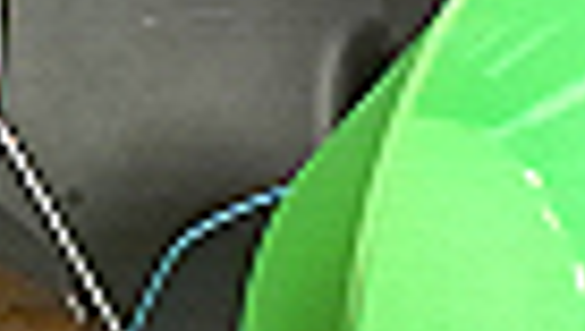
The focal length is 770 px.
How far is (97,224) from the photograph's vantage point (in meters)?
0.398

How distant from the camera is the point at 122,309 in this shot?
0.398 m

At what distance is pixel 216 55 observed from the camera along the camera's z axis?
1.408ft

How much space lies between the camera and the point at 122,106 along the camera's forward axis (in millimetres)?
409

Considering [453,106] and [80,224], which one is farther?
[80,224]

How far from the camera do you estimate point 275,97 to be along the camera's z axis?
43.8 centimetres

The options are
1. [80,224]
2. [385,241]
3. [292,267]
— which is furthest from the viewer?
[80,224]

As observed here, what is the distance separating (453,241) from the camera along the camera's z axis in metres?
0.205

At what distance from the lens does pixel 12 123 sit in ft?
1.275

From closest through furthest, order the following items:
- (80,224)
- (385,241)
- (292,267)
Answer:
(292,267), (385,241), (80,224)

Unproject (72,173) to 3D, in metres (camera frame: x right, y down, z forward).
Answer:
(-0.116, 0.005, 0.397)

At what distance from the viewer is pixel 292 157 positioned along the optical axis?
43.9cm

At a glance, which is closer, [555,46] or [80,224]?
[555,46]

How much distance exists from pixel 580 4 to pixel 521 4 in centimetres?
1.5

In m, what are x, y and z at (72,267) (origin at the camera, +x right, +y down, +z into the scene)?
(-0.118, 0.055, 0.406)

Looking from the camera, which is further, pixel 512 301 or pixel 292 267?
pixel 512 301

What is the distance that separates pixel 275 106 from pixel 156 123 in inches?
2.70

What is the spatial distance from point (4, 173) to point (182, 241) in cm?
10.2

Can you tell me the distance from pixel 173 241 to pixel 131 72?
9.5cm

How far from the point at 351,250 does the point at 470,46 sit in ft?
0.239

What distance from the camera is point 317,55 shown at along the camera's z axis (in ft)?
1.470

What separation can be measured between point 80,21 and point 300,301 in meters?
0.294

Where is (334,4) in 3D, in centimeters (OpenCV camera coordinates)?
(2.4, -9.4, 45.4)
